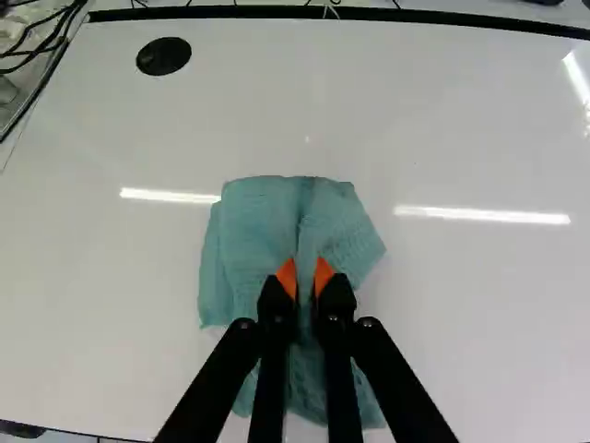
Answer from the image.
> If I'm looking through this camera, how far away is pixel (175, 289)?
22.5 centimeters.
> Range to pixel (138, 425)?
18.4 centimeters.
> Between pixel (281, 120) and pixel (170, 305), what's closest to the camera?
Pixel (170, 305).
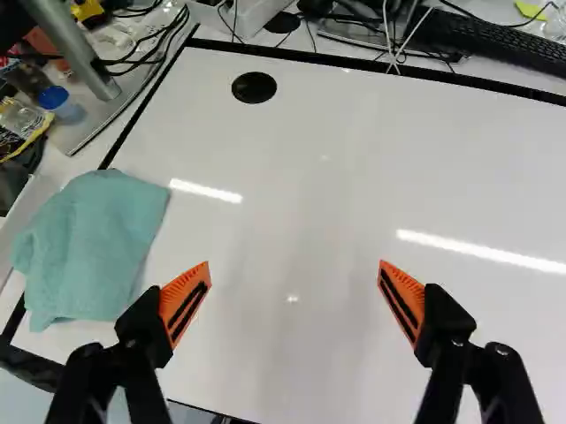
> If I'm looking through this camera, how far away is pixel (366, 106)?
39.0 centimeters.
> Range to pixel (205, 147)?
35.0 centimeters.
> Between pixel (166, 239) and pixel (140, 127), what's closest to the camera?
Pixel (166, 239).
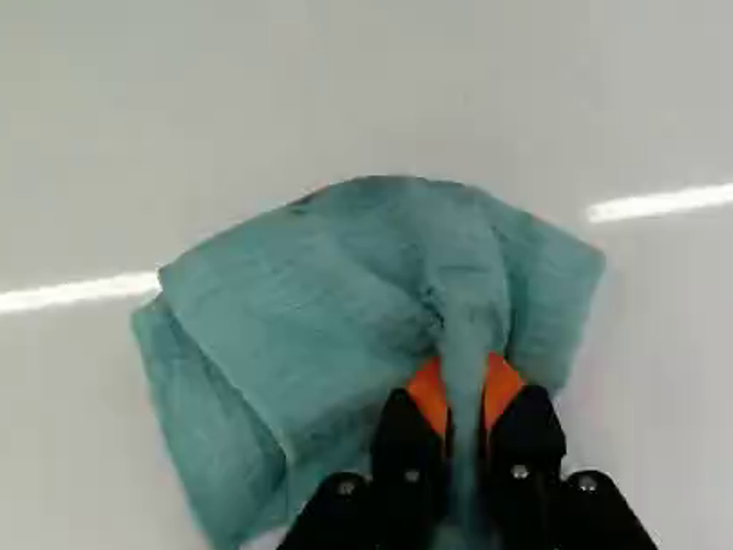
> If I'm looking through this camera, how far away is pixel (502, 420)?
12.1 centimeters.
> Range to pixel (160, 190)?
26.9 centimeters.
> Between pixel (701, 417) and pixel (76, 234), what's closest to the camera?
Pixel (701, 417).
